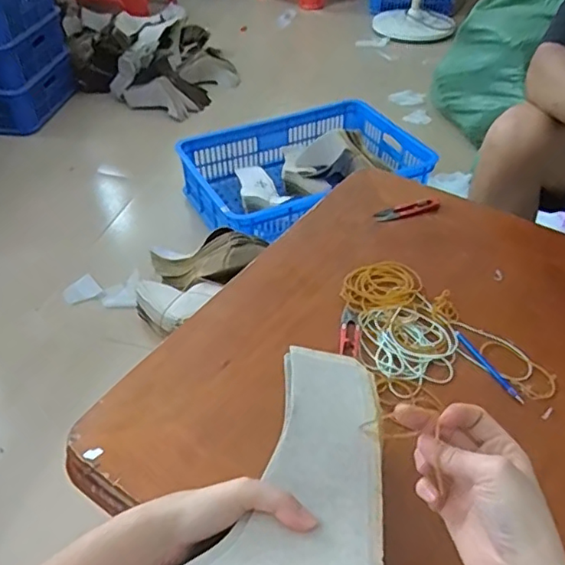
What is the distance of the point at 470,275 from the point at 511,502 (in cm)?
43.6

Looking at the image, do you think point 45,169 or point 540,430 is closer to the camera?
point 540,430

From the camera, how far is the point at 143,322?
1225mm

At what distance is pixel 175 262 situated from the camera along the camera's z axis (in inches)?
50.29

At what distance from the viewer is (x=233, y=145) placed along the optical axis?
1.58 m

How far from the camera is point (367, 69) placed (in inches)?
90.50

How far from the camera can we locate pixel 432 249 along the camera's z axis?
0.76 metres

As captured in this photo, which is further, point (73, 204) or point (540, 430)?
point (73, 204)

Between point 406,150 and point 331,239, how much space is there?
0.91 meters

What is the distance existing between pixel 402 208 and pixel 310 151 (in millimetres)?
785

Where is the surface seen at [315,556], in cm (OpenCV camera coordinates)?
(2.2, 18.2, 38.0)

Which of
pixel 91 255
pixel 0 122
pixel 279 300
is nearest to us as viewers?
pixel 279 300

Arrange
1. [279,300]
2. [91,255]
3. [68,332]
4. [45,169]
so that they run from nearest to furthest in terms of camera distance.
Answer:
[279,300] → [68,332] → [91,255] → [45,169]

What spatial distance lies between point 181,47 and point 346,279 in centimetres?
177.6

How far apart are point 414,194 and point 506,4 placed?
3.642ft

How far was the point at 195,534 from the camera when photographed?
0.38 m

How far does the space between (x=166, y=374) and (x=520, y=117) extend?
64.5cm

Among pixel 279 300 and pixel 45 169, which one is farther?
pixel 45 169

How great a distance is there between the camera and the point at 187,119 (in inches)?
74.72

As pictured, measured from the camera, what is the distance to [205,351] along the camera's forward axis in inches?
24.64

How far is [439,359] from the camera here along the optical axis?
625 millimetres

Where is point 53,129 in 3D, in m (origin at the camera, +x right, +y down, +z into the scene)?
(-0.741, -0.495, 1.858)

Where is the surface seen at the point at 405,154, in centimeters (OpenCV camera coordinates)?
(33.7, -35.1, 157.0)
